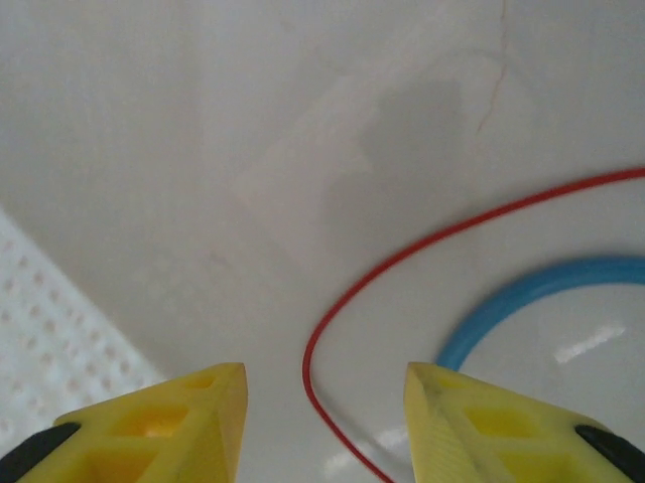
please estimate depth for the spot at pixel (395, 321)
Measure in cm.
About 15.7 cm.
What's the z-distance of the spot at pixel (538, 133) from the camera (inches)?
About 5.0 in.
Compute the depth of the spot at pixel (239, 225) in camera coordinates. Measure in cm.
About 16.0 cm.
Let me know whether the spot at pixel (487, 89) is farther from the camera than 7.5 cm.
Yes.
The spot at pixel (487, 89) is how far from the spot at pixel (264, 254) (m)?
About 0.100 m.
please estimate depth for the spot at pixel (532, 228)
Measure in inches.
About 5.4 in.
